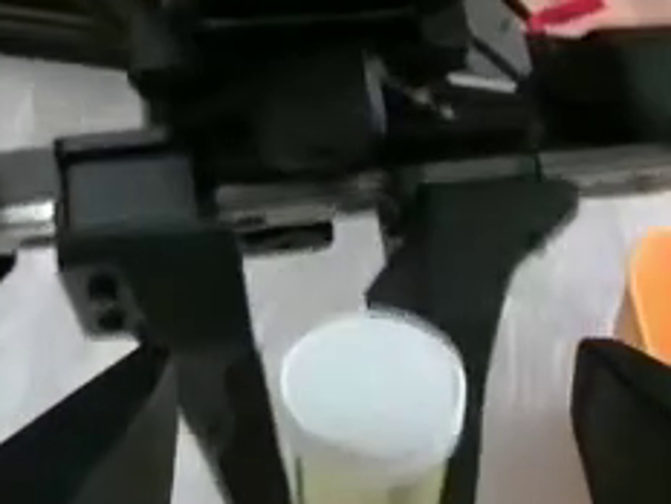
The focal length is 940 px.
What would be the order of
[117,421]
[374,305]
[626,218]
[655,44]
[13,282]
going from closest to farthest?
[117,421] < [655,44] < [374,305] < [13,282] < [626,218]

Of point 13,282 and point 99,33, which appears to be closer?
point 13,282

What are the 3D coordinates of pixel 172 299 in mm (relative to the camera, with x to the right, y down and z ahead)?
(-27, 8, 153)

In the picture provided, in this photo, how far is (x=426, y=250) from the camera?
16.3 centimetres

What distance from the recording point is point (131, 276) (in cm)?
15.1

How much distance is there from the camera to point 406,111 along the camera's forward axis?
0.174m

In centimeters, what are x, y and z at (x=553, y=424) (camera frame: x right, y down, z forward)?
(8.6, 6.8, 37.9)

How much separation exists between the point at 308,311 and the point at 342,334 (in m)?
0.270

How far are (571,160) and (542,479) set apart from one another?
0.697 ft

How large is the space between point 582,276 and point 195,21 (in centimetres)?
33.3

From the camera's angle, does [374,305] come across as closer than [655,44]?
No

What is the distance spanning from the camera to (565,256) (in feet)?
1.487

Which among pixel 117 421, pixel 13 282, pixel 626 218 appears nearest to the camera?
pixel 117 421

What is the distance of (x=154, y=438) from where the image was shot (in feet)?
0.292

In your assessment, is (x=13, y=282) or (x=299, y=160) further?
(x=13, y=282)

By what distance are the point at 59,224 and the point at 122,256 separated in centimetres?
1.2

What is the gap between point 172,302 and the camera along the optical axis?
15.3 cm

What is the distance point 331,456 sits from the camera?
0.416 ft

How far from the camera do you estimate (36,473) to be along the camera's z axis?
0.073 metres

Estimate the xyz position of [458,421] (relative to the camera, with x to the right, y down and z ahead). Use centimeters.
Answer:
(1.6, 2.3, 12.7)

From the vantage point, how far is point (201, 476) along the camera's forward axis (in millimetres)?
339

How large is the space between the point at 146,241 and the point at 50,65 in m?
0.396

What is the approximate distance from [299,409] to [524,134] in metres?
0.078
